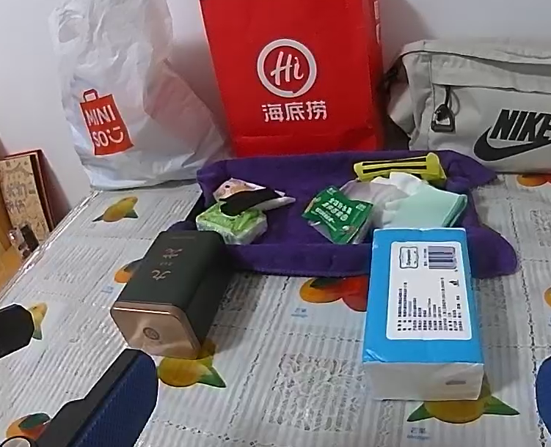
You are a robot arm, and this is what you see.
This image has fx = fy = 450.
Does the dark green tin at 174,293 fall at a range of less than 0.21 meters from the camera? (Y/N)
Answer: N
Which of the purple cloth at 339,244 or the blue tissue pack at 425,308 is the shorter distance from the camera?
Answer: blue tissue pack
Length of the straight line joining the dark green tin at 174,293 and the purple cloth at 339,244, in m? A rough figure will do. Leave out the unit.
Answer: 0.17
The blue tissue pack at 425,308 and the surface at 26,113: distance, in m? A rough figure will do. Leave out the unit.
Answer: 0.97
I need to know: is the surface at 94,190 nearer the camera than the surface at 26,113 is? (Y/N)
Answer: Y
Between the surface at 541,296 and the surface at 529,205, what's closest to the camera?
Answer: surface at 541,296
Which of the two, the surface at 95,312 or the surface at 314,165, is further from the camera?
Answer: surface at 314,165
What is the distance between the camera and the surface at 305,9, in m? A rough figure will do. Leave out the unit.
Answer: 0.54
